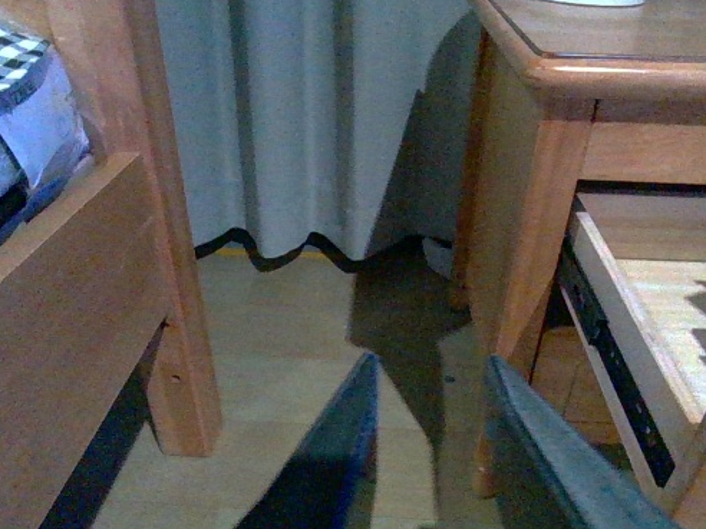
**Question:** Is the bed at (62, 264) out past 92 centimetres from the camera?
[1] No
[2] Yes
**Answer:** 1

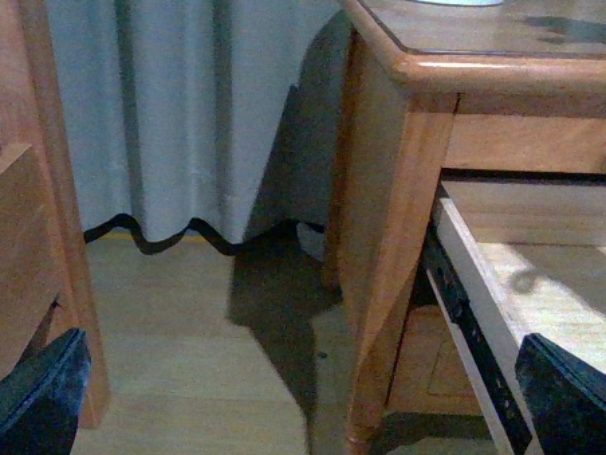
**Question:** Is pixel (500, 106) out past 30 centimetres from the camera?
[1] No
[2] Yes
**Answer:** 2

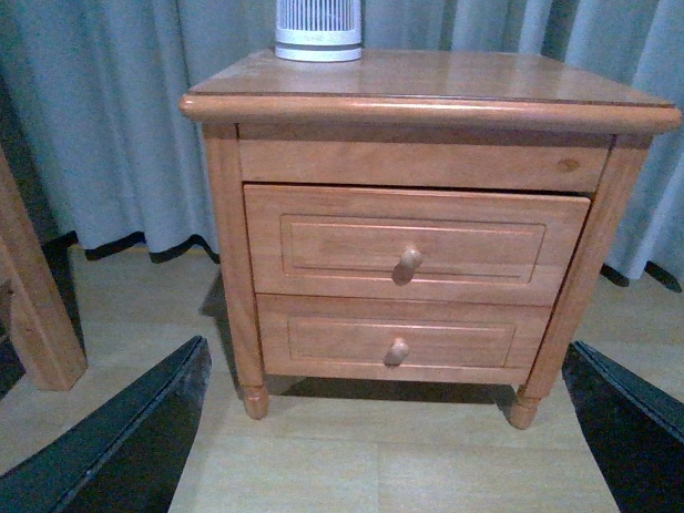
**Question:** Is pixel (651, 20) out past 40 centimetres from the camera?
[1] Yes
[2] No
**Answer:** 1

